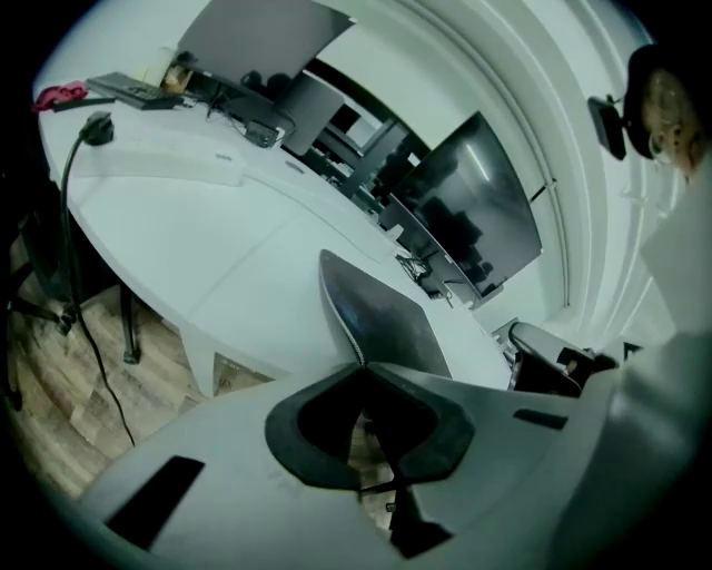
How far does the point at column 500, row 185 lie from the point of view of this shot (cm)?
The point at column 500, row 185 has a depth from the camera of 36.9 centimetres.
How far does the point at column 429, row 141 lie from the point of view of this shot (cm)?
The point at column 429, row 141 has a depth from the camera of 61.7 centimetres.
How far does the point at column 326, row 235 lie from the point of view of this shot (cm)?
The point at column 326, row 235 has a depth from the camera of 27.0 centimetres.
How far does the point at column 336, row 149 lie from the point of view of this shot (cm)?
The point at column 336, row 149 has a depth from the camera of 70.1 centimetres.
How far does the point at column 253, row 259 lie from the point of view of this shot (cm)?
The point at column 253, row 259 has a depth from the camera of 14.0 centimetres.
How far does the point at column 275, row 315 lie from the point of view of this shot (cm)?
The point at column 275, row 315 has a depth from the camera of 12.4 centimetres.
